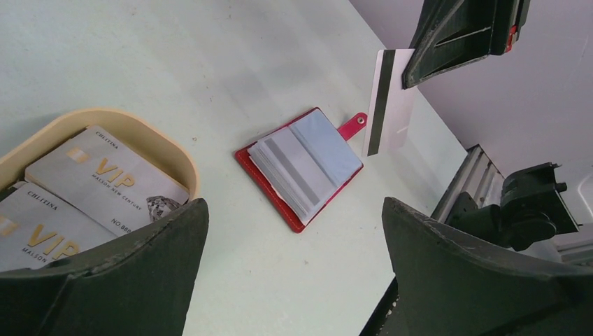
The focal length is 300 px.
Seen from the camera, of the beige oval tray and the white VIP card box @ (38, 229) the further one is the beige oval tray.
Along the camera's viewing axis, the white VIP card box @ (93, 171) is 20.2 centimeters out.
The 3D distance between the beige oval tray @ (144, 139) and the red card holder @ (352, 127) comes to 27.8 centimeters.
